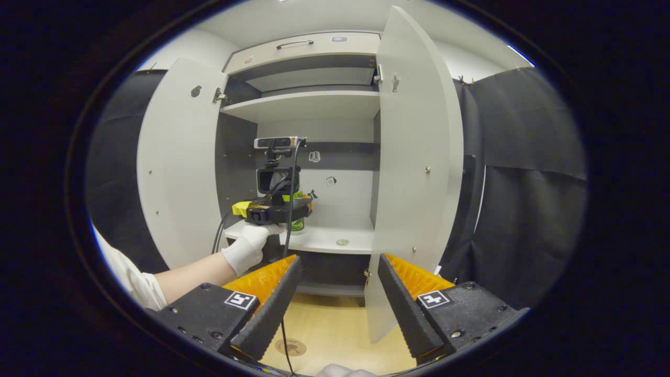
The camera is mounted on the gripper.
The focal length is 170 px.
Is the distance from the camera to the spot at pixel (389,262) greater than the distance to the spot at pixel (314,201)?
No

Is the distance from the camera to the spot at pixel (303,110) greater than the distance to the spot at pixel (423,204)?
Yes

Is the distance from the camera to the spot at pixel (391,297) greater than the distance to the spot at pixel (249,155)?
No

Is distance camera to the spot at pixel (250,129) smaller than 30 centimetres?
No

